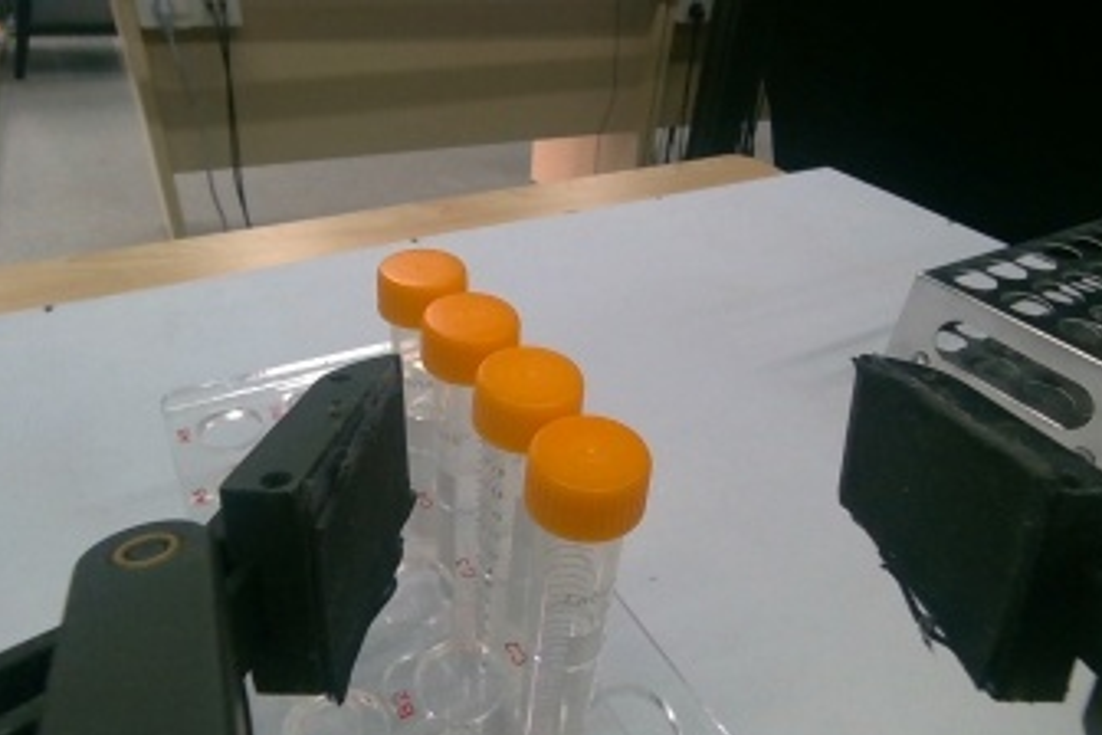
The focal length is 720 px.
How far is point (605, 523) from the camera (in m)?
0.114
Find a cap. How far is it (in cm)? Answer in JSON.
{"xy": [591, 457], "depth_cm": 11.7}
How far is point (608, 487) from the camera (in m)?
0.113
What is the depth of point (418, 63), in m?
1.498
